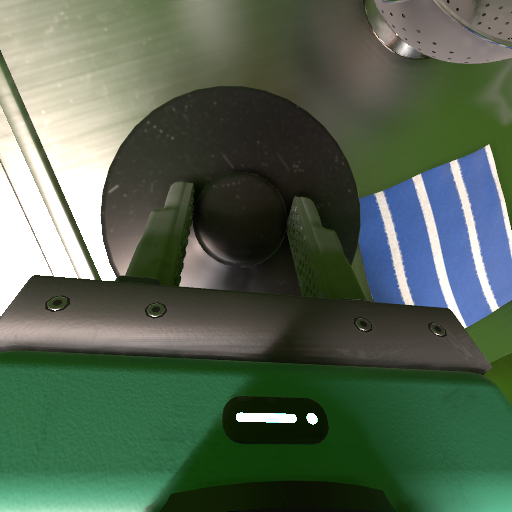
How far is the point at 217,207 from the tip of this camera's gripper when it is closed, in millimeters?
13

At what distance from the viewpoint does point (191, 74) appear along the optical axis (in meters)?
0.306

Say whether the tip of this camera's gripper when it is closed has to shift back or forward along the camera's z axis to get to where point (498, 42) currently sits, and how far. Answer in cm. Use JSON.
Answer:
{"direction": "forward", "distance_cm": 5.6}

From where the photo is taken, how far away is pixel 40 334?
62 millimetres

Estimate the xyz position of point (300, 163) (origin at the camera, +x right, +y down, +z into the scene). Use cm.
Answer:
(2.5, -5.2, 17.6)

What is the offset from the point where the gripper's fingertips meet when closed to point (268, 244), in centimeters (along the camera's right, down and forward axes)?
(1.4, 2.0, 0.1)

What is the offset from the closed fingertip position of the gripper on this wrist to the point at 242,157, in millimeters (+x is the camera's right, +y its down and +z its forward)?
(0, -28, 8)

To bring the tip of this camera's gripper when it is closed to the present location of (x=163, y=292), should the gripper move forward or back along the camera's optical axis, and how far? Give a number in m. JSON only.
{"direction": "back", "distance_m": 0.087}

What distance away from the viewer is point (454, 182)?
36.0cm

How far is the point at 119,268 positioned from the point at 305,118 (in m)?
0.131

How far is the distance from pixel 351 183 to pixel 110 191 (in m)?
0.133

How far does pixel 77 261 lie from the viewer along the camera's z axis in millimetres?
299

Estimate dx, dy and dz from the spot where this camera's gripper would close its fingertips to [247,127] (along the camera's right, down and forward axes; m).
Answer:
(0.002, -0.044, 0.007)

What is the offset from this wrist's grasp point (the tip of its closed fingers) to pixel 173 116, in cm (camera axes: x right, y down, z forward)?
(-3.6, -4.8, 0.2)

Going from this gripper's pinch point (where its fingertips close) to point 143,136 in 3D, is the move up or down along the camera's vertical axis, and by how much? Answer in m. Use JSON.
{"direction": "up", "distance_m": 0.037}

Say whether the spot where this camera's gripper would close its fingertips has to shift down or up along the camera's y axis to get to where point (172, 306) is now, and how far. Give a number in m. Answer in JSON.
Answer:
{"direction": "down", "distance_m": 0.038}

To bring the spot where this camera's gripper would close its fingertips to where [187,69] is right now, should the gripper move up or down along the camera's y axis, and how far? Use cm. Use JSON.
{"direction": "up", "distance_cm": 15.6}

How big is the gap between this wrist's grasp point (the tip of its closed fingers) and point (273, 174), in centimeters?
2.8

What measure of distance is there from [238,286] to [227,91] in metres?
0.106

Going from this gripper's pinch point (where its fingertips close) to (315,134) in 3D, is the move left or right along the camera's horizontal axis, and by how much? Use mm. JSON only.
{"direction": "right", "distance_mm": 41}
